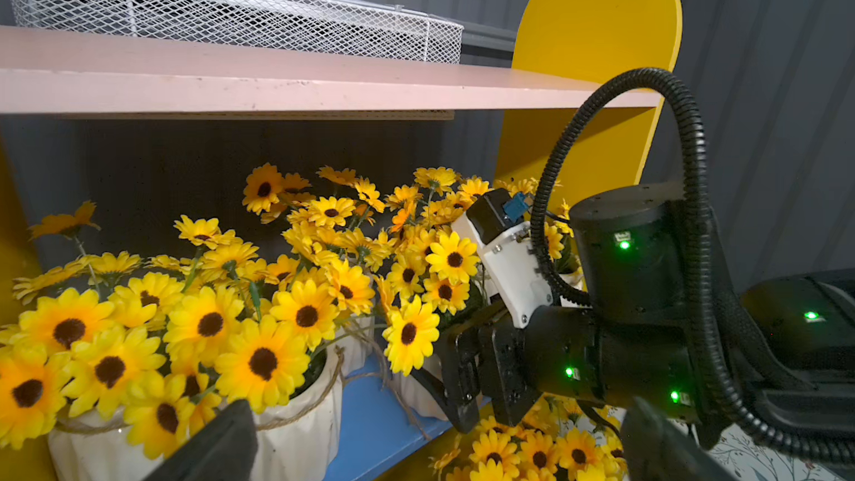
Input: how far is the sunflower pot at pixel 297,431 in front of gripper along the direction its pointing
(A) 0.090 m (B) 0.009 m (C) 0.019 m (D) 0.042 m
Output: A
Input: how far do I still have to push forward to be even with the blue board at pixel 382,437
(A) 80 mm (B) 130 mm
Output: B
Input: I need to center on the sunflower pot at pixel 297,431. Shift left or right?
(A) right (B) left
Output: B
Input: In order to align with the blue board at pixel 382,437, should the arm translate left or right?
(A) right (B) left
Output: B
